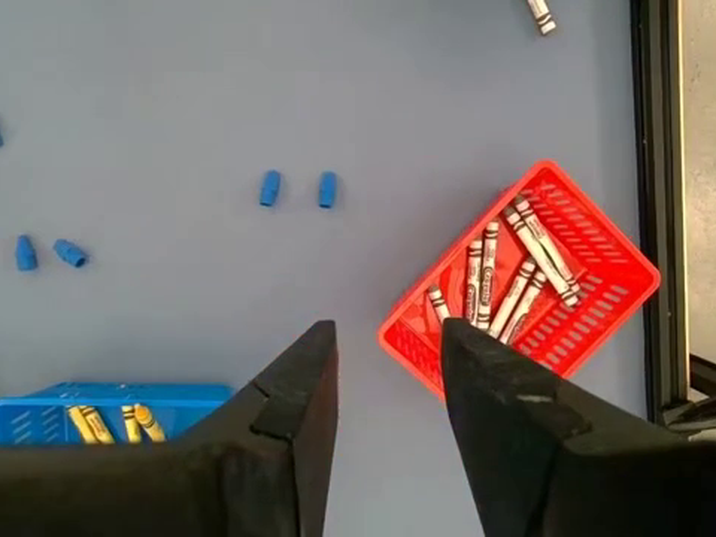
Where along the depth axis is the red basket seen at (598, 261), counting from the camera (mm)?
Roughly 340 mm from the viewpoint.
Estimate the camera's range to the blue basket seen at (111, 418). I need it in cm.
The depth is 35.1 cm.
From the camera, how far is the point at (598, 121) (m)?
Looks like 0.350 m.
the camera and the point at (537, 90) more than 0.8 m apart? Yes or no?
No.
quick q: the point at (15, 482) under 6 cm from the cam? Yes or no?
Yes.
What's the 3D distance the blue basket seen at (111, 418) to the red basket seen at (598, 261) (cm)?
Around 36.5 cm, point to point.
